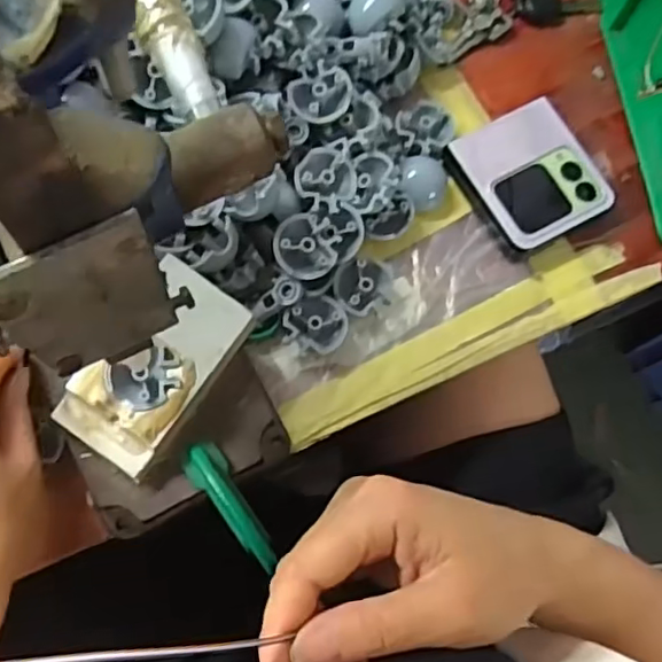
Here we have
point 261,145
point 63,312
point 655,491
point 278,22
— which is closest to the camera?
point 63,312

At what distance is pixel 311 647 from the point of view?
0.230 metres

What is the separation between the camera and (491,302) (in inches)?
17.59

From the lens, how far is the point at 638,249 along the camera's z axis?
1.569 feet

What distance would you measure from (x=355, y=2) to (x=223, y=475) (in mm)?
312

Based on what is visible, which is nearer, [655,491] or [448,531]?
[448,531]

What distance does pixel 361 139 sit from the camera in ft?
1.401

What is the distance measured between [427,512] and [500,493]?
294 mm

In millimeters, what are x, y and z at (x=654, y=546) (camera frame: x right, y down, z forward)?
(559, 377, 1226)

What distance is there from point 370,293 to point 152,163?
24.2 centimetres

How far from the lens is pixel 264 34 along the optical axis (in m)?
0.421

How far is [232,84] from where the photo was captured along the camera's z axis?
416mm

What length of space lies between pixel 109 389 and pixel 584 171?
13.00 inches

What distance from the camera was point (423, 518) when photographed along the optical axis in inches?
9.78

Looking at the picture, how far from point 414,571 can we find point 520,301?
24.3 cm

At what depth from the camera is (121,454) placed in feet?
1.150

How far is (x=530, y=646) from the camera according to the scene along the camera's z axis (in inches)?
11.81

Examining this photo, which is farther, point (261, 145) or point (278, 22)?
point (278, 22)

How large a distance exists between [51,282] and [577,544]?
0.720 ft

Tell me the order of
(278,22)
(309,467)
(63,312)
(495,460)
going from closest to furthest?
(63,312), (278,22), (495,460), (309,467)

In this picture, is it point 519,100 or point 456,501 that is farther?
point 519,100

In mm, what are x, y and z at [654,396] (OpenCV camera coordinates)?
(548, 114, 1222)

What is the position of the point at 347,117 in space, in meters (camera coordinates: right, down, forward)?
(0.009, -0.130, 0.432)
